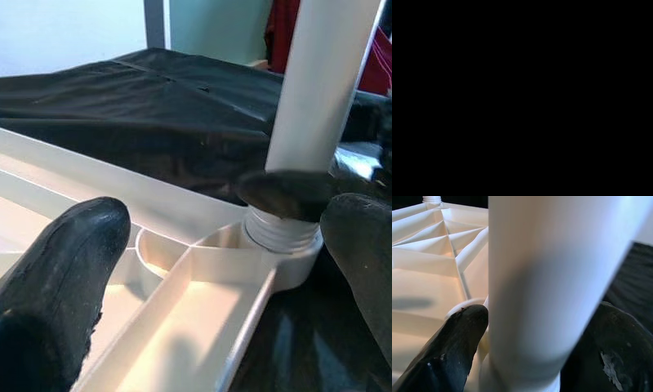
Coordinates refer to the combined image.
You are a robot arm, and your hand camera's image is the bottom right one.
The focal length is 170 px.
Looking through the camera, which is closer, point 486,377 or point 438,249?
point 486,377

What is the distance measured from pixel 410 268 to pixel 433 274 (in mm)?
26

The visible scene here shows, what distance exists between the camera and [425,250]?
23.3 centimetres

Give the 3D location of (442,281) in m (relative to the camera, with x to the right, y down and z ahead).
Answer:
(-0.097, -0.012, 0.198)

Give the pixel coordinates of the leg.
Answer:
(555, 277)

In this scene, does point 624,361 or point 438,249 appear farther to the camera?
point 438,249

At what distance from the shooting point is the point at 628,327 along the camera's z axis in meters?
0.065

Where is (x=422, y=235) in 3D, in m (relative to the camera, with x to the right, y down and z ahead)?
(-0.164, -0.092, 0.269)

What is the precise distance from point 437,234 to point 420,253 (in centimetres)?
9.4

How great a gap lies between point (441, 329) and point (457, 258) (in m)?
0.171

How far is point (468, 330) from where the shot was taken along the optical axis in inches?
2.87

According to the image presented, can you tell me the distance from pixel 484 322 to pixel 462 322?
1.6 cm

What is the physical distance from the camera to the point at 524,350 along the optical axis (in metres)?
0.060

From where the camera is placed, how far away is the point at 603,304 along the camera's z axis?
2.94 inches

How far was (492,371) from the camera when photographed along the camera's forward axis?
3.15 inches

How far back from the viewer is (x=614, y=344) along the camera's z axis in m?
0.068

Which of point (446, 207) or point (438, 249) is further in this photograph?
point (446, 207)

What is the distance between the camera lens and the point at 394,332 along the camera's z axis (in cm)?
13.2
